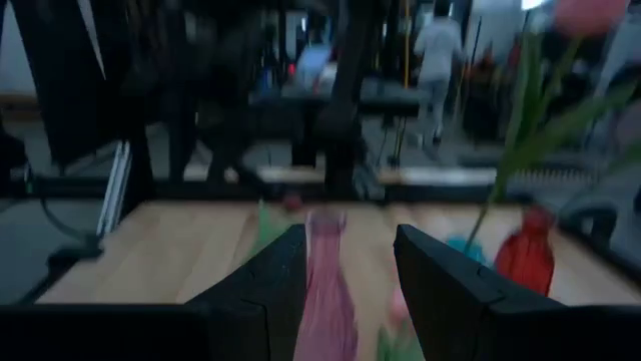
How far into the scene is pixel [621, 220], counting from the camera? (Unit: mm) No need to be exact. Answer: approximately 535 mm
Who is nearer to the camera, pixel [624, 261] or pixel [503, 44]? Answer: pixel [624, 261]
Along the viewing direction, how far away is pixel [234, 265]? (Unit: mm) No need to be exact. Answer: approximately 428 mm
